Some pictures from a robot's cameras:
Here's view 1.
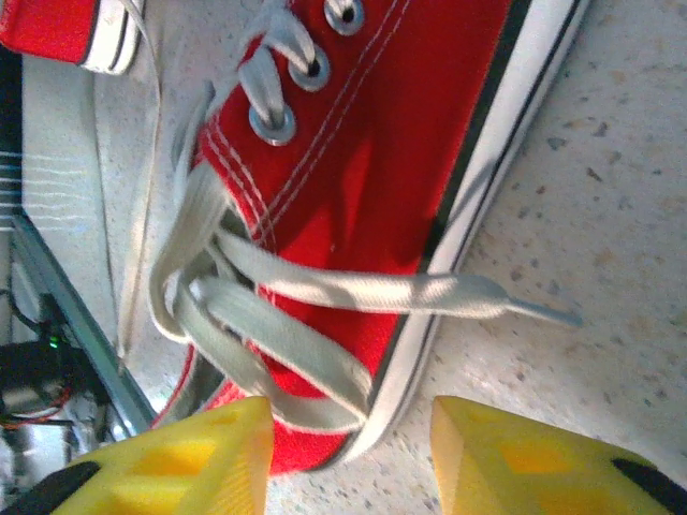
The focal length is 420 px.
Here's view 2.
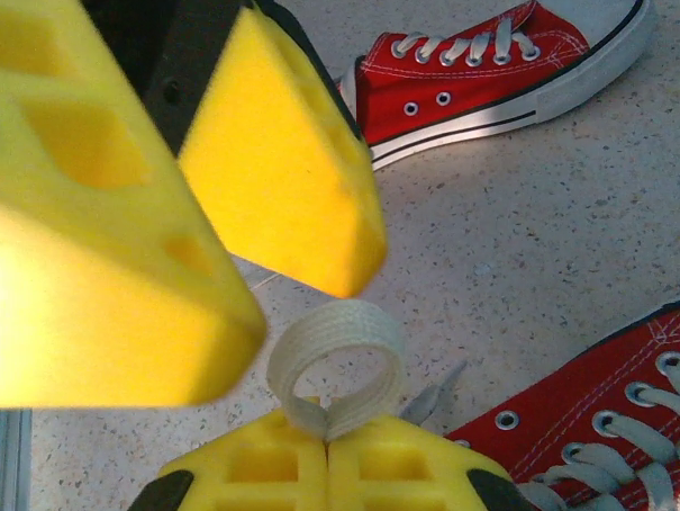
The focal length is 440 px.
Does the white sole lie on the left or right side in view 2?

Right.

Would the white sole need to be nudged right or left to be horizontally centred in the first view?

Right.

